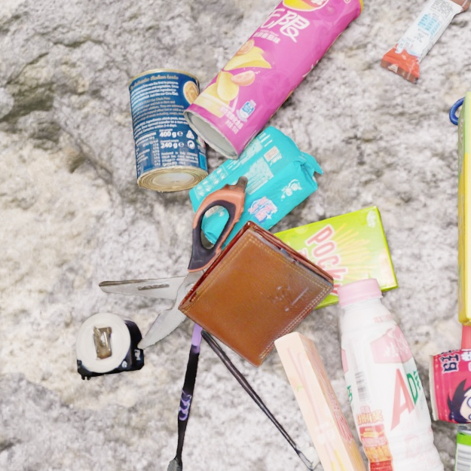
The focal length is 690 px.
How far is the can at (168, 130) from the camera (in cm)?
73.1
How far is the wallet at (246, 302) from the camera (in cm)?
64.3
